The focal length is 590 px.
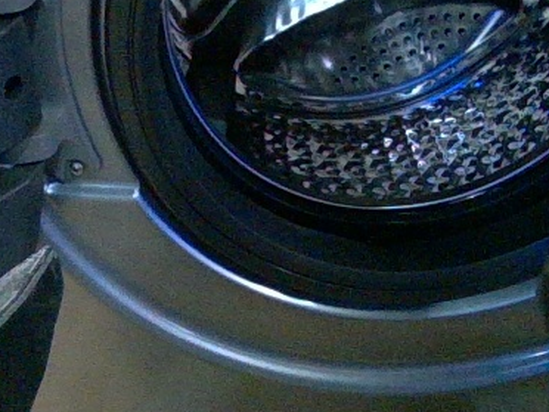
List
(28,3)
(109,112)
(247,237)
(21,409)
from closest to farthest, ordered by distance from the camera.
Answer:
(21,409), (28,3), (109,112), (247,237)

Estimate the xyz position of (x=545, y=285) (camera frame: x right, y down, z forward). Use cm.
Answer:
(4.5, 1.3, 10.2)

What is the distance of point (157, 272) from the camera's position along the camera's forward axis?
403 millimetres

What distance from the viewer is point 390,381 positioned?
1.521 ft

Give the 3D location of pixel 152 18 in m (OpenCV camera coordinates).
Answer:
(-0.065, -0.099, 0.303)

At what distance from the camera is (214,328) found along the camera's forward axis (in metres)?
0.44

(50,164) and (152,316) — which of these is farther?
(152,316)

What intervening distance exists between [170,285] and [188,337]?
48mm

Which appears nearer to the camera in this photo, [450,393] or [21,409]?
[21,409]

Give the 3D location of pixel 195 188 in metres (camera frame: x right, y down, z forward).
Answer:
(-0.051, -0.012, 0.376)

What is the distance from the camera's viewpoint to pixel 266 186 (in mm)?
447

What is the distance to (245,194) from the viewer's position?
0.43 m

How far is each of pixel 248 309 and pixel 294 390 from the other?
0.309 feet

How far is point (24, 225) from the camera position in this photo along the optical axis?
309 mm

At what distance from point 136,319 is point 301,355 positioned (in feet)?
0.42

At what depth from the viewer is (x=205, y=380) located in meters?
0.47

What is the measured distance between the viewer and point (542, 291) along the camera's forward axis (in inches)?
4.05

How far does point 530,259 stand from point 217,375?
245 millimetres

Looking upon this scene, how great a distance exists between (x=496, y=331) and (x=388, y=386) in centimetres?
9.0

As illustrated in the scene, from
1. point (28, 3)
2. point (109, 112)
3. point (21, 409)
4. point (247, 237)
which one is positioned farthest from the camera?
point (247, 237)

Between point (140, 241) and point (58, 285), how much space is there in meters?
0.29

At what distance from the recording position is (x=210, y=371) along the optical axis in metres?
0.46

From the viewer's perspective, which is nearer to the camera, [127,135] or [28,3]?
[28,3]
